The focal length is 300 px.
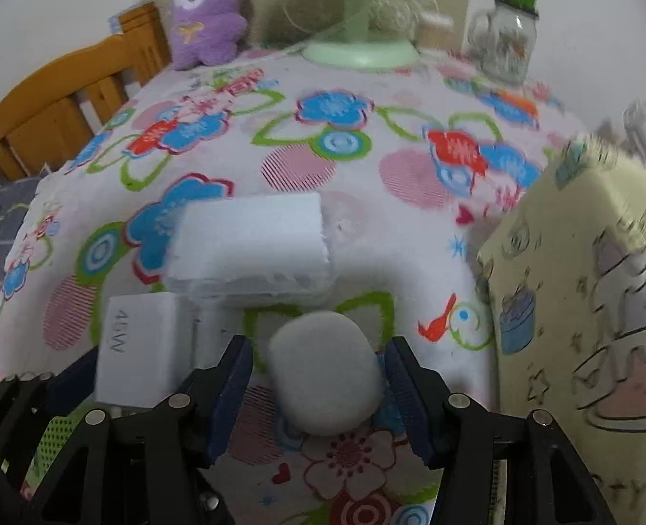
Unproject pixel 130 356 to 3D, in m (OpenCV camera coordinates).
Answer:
(-0.086, 0.041, 0.107)

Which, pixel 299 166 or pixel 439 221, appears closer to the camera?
pixel 439 221

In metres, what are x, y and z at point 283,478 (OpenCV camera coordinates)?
(-0.017, 0.094, 0.104)

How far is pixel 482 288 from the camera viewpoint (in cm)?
15.2

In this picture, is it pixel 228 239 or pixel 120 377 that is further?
pixel 228 239

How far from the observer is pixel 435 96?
283 millimetres

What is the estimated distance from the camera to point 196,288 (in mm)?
130

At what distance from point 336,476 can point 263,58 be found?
19.51 inches

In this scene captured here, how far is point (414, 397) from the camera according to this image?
81 mm

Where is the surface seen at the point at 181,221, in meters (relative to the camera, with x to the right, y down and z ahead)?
(-0.077, -0.023, 0.148)

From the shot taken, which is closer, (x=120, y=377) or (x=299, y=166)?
(x=120, y=377)

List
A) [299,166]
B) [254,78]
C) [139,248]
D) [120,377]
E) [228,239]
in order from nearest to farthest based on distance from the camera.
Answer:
[120,377]
[228,239]
[139,248]
[299,166]
[254,78]

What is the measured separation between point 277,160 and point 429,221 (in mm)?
120

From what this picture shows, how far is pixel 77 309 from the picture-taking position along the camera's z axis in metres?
0.150

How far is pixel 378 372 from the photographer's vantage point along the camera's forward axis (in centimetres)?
11.3

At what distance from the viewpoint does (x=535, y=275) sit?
0.317 feet

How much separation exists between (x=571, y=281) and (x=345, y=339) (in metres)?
0.090

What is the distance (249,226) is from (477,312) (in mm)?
128

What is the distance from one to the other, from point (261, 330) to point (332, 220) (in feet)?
0.261

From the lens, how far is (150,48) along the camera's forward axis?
38.0 cm

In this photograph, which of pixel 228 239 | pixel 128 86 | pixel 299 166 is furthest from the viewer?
pixel 128 86

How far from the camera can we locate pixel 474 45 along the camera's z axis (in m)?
0.391

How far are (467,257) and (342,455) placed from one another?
129 millimetres
